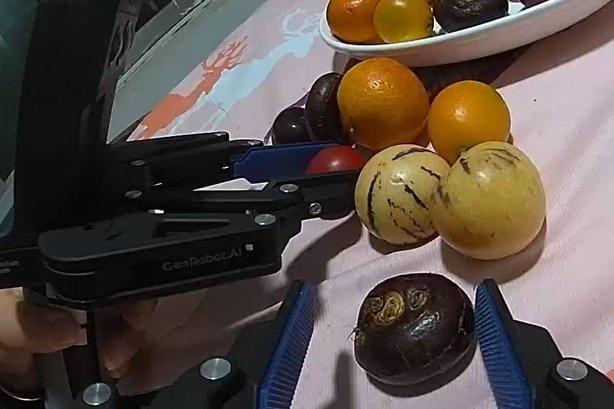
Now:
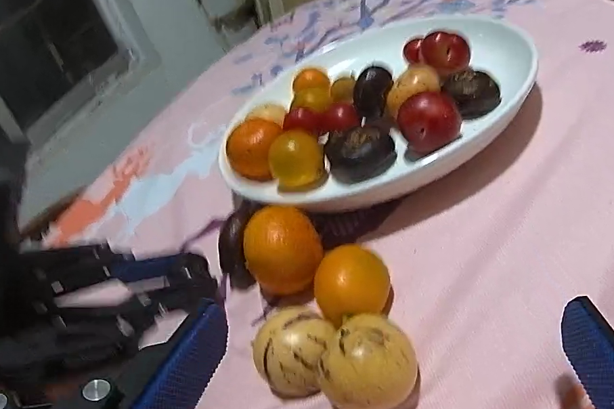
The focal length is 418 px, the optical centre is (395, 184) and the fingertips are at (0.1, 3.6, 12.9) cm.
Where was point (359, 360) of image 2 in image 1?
[485, 179]
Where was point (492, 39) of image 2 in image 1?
out of view
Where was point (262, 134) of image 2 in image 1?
out of view
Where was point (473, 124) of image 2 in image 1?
out of view
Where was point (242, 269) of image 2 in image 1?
[338, 127]
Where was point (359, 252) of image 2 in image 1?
[477, 86]
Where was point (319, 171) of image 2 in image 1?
[428, 29]
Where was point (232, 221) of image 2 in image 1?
[325, 81]
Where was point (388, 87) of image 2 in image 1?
out of view
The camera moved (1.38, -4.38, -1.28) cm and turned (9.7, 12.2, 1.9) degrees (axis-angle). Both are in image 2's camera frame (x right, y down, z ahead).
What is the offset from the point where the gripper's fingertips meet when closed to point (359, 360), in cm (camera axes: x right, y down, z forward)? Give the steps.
Same point in image 1: (485, 179)
Lens distortion: too large to triangulate
Depth by eye ≈ 14.1 cm
Right of the camera ≈ -1.3 cm
Down from the camera ≈ 6.3 cm
Offset = (right, down, depth) − fingertips = (-1.3, 6.3, 14.1) − (0.1, 3.6, 12.9) = (-1.4, 2.7, 1.2) cm
Would the fingertips close on that exact spot? no
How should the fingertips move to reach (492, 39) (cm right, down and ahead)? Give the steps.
Same point in image 1: out of view, so can't triangulate
Depth by eye ≈ 33.0 cm
Right of the camera ≈ 8.2 cm
Down from the camera ≈ -12.2 cm
Offset = (right, down, depth) − fingertips = (8.2, -12.2, 33.0) − (0.1, 3.6, 12.9) = (8.1, -15.8, 20.1) cm
Would the fingertips close on that exact spot? no
